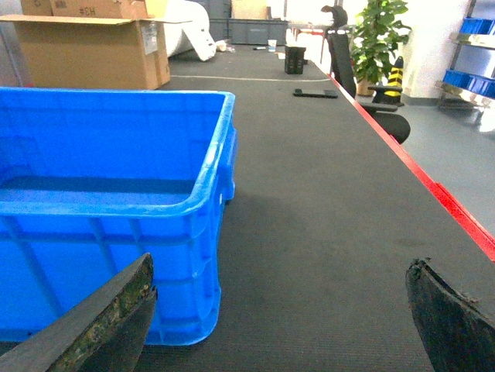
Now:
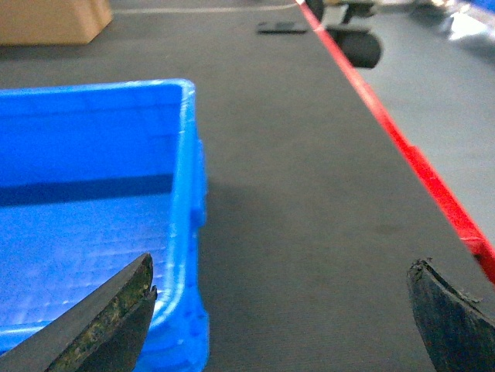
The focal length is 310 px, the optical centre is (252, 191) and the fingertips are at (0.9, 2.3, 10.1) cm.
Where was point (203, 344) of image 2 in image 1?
[213, 313]
